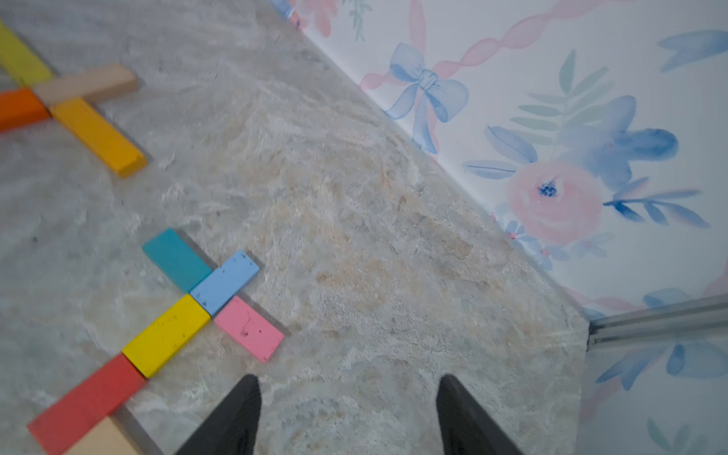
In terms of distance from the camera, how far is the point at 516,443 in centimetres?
33.8

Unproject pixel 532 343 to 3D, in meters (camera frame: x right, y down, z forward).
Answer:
(0.246, 0.159, 0.417)

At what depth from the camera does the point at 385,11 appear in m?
0.444

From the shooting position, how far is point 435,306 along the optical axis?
373 mm

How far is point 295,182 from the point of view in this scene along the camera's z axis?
0.363 m

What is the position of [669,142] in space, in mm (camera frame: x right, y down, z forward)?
(375, -97, 362)

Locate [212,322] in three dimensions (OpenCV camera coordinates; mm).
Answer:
(-144, 84, 257)

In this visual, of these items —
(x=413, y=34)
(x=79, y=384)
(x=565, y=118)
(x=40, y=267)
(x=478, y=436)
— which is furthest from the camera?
(x=413, y=34)

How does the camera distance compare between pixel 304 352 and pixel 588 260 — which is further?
pixel 588 260

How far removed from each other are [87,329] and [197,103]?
0.264m

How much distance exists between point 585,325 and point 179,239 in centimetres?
62.8

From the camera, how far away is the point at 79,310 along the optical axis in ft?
0.720

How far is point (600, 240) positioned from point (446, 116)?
1.022 feet

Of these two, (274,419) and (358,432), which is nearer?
(274,419)

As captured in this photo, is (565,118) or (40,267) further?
(565,118)

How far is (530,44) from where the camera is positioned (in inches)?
14.92

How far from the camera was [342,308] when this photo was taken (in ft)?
1.039

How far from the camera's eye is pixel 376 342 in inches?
12.45

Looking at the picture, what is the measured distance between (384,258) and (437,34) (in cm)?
32.3

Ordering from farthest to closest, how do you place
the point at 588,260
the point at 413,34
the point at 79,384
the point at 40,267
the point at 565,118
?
the point at 588,260 → the point at 413,34 → the point at 565,118 → the point at 40,267 → the point at 79,384

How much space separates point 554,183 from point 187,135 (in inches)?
20.86

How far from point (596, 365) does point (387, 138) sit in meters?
0.529

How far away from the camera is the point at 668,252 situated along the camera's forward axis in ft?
1.398
